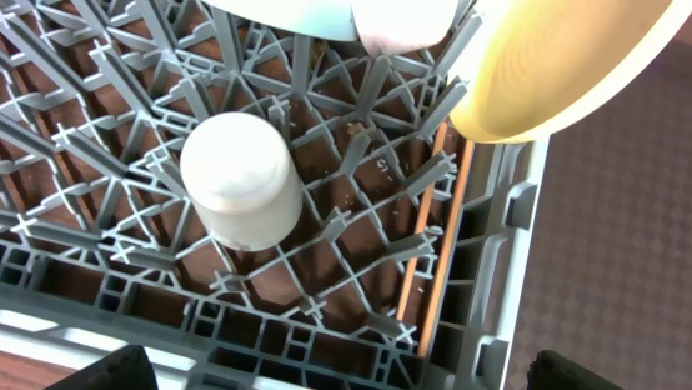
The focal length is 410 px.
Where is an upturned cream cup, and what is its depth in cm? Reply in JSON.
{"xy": [240, 179], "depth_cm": 21.0}
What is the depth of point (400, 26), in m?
0.262
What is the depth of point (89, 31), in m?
0.310
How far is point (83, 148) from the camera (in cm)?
23.5
